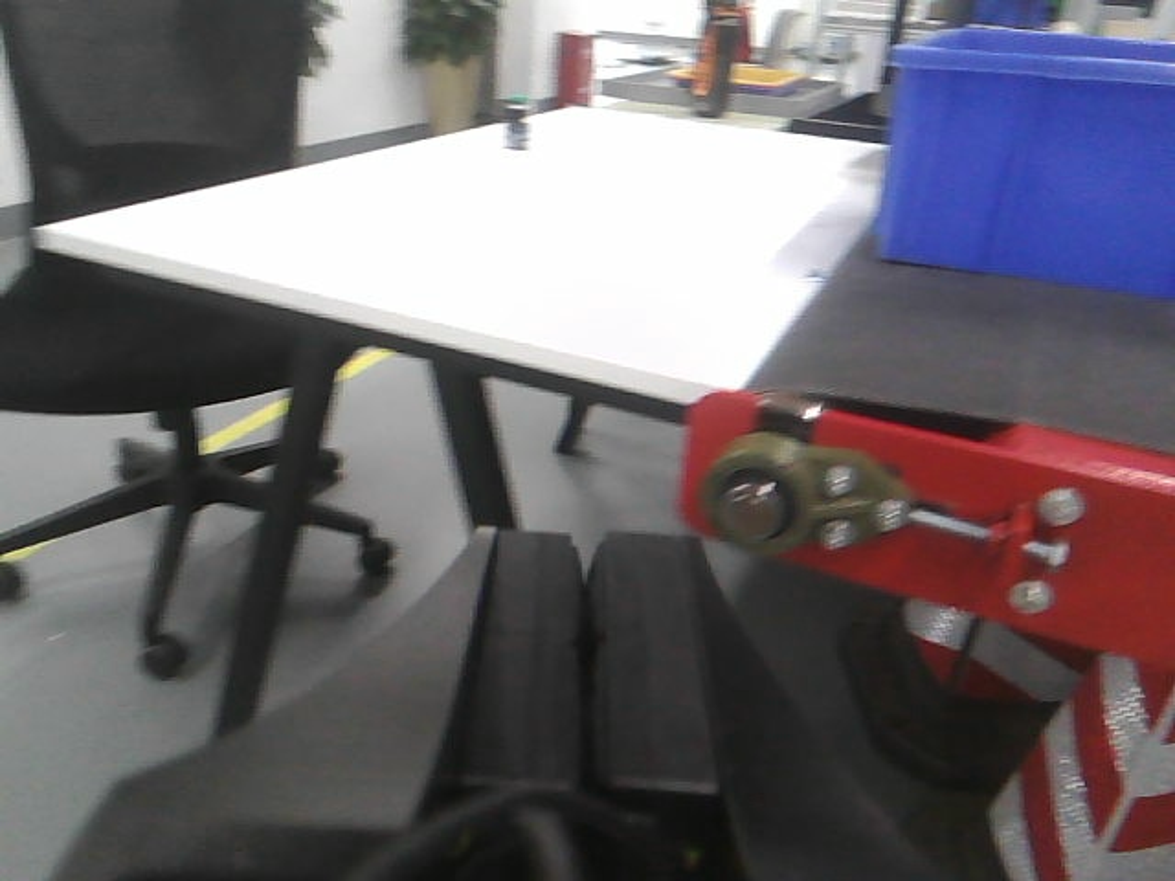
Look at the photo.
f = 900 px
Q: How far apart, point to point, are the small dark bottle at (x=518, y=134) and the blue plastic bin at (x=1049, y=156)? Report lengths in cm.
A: 92.2
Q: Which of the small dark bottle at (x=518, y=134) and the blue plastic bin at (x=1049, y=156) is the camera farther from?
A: small dark bottle
